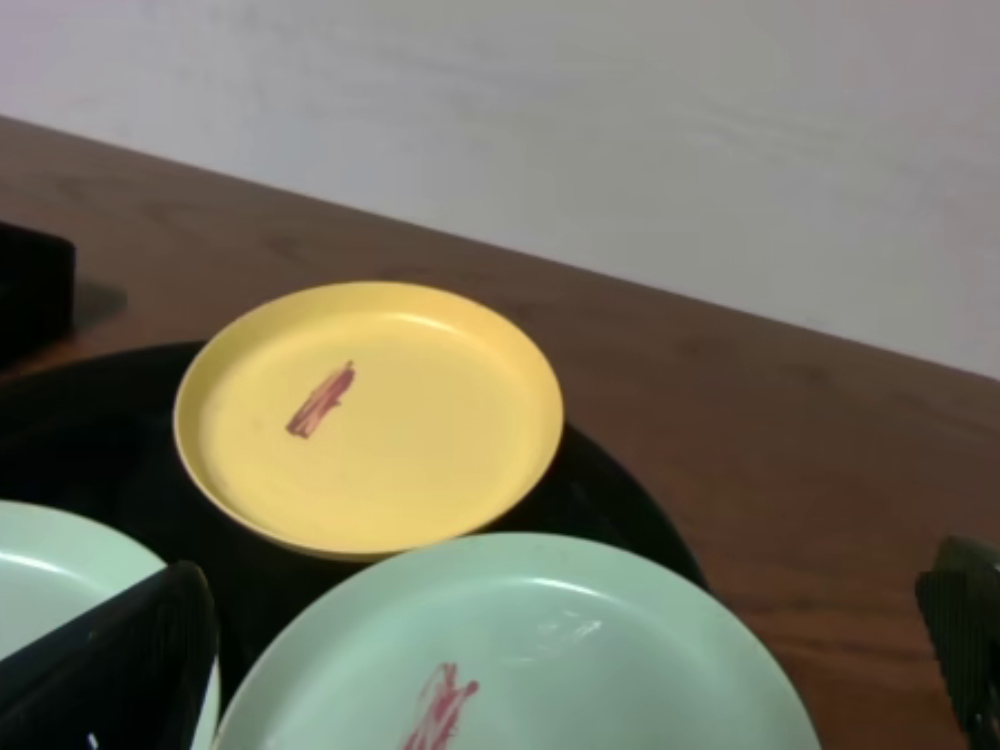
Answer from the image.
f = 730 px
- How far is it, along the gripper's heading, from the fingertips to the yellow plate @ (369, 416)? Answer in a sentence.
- The remaining forward travel before the fingers are even with the yellow plate is 23.8 cm.
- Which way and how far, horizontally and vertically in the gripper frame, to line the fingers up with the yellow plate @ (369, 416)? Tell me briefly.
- Go 9.0 cm to the left and 10.9 cm down.
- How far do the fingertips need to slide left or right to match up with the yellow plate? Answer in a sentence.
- Taken left-right from the claw, the yellow plate is located 9.0 cm to the left.
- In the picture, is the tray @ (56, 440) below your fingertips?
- No.
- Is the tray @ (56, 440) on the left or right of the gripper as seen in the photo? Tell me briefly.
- The tray @ (56, 440) is positioned to the gripper's left.
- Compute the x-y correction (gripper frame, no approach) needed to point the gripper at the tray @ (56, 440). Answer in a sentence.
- It's 22.1 cm to the left and 10.1 cm down in the gripper's frame.
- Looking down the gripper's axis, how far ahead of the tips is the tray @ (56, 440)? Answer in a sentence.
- The axial distance from the jaws to the tray @ (56, 440) is 20.1 cm.
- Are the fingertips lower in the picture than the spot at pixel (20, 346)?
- Yes.
